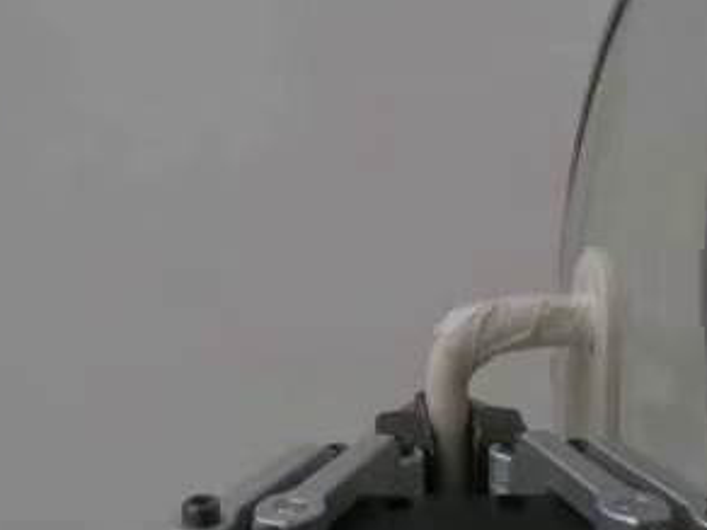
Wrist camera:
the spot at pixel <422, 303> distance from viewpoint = 55.3cm
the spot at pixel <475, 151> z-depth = 54.9cm
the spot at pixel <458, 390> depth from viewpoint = 21.1cm
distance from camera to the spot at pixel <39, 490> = 55.3cm
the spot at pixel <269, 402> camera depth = 55.6cm
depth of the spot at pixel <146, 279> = 55.1cm
